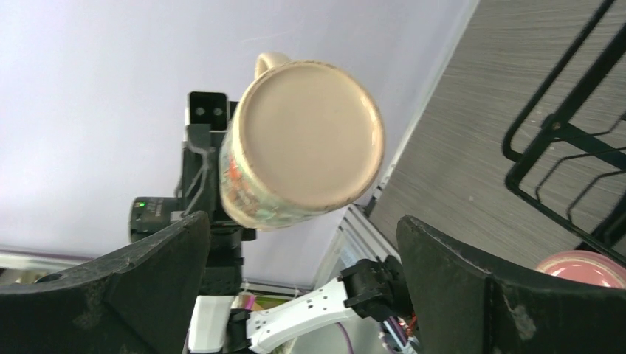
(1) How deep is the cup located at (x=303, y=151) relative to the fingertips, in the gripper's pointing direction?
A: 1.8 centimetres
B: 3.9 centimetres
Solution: A
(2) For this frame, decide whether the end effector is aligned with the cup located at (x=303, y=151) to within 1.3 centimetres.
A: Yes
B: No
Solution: B
